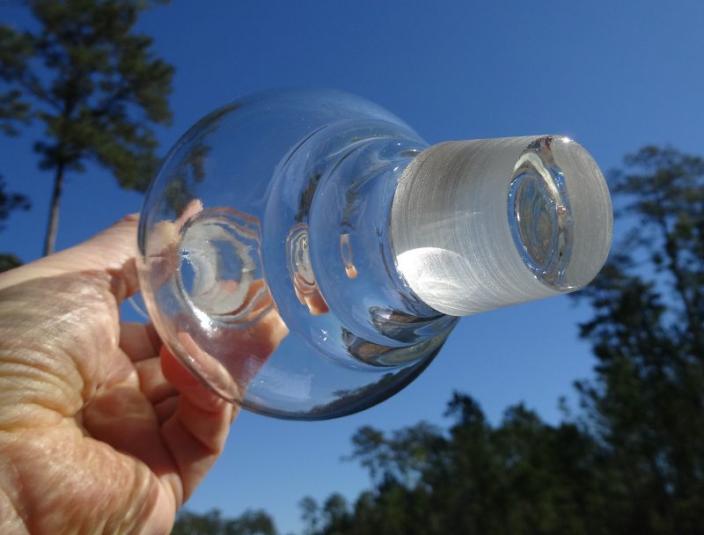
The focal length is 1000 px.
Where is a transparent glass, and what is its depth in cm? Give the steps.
Position in the image: (350, 245)
Endpoints: (143, 276), (607, 206)
Apparent size = √((607 - 143)² + (276 - 206)²) = 469 px
Actual size ≈ 11.5 cm
Depth = focal length × actual size / apparent size = 1000 × 11.5 / 469 = 24.5 cm
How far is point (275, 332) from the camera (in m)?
0.249
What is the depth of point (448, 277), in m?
0.218
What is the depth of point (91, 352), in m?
0.305
